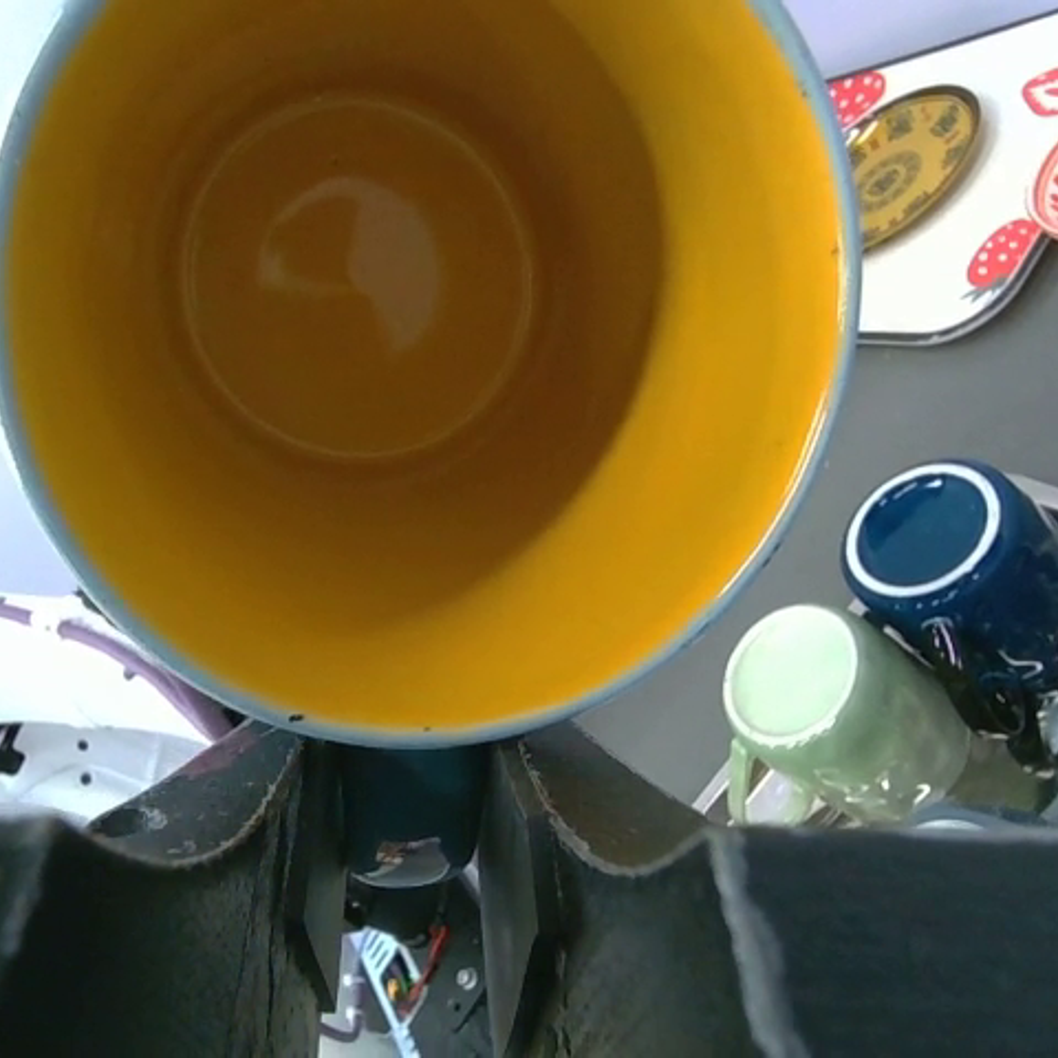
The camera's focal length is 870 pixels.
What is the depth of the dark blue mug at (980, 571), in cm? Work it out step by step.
Actual size ≈ 8.0 cm
Opposite edges: (922, 650), (1033, 502)
Apparent size = √((1033 − 922)² + (650 − 502)²) = 185 px
Depth = focal length × actual size / apparent size = 870 × 8.0 / 185 = 37.6 cm
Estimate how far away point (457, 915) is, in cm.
62.5
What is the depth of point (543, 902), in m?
0.074
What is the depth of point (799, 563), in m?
0.552
